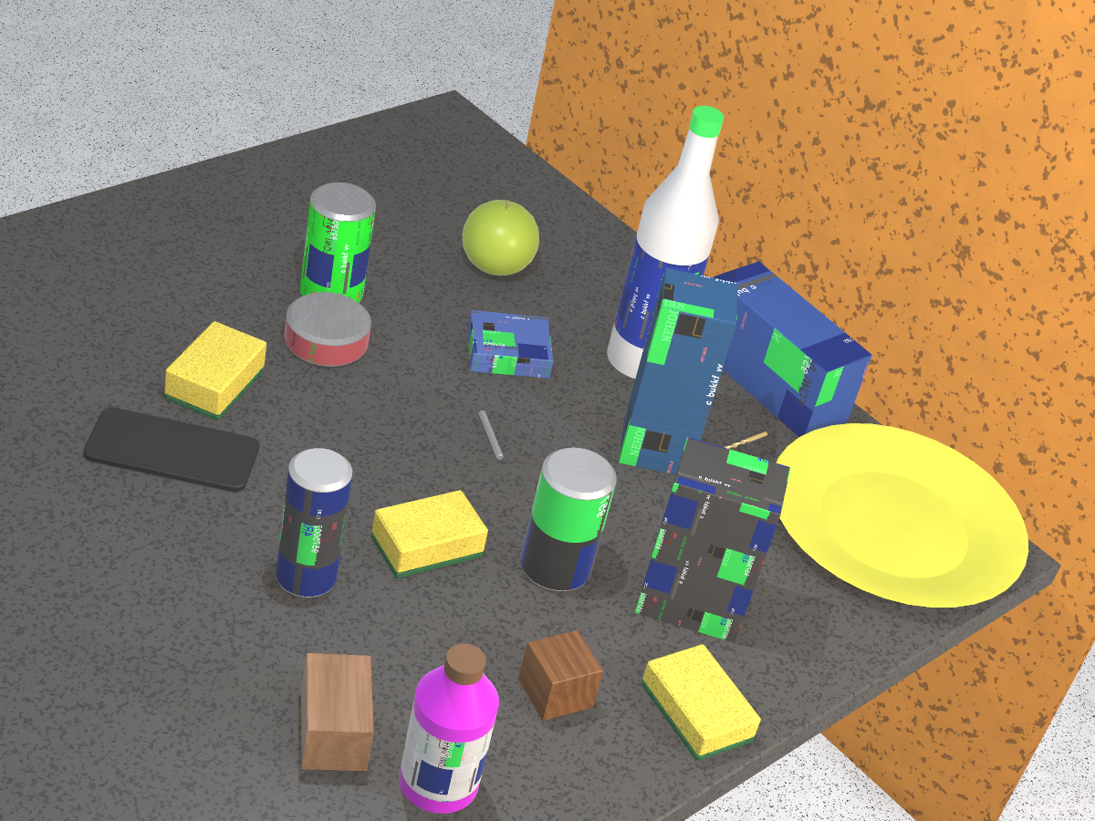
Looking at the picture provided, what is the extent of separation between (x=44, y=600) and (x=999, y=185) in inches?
41.06

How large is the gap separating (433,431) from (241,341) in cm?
20.6

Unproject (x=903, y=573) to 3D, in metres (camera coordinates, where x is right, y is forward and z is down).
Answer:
(0.339, 1.757, 0.155)

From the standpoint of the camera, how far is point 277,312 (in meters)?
1.895

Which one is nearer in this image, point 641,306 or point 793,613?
point 793,613

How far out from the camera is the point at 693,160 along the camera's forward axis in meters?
1.772

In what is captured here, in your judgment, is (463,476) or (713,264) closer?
(463,476)

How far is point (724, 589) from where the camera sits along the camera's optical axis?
1.615m

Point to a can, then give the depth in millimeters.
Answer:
(338,240), 1849 millimeters

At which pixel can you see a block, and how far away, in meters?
[560, 675], 1.519 meters

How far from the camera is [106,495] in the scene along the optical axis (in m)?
1.651

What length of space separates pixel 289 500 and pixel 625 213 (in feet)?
3.118

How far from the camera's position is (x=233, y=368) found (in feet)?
5.763

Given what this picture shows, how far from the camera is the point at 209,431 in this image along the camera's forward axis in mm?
1727

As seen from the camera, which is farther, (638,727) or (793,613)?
(793,613)

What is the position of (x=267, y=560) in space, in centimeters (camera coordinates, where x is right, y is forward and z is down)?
(-24.7, 162.6, 13.2)

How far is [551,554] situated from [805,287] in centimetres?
67.9

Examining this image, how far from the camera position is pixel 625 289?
1879 mm

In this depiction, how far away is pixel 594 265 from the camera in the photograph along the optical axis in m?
2.061
